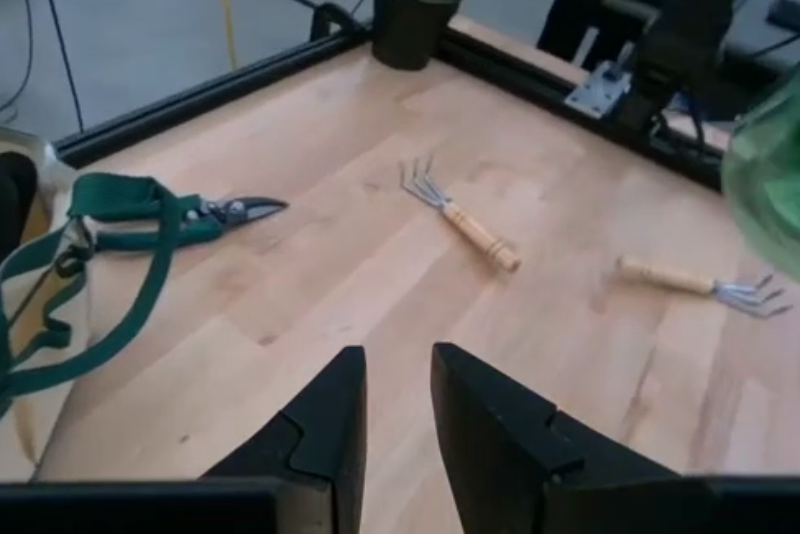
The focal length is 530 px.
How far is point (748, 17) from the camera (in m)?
0.941
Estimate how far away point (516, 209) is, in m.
0.551
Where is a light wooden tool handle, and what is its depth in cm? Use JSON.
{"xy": [633, 270], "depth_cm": 49.6}
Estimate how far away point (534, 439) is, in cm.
6.6
